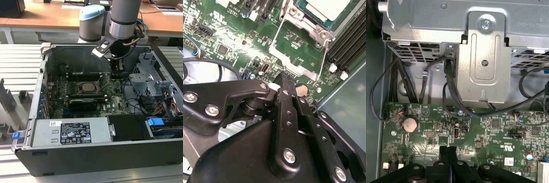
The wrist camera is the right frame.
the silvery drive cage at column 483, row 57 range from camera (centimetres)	14
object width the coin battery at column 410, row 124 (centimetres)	2
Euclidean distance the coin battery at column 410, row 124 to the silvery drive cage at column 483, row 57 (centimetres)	13
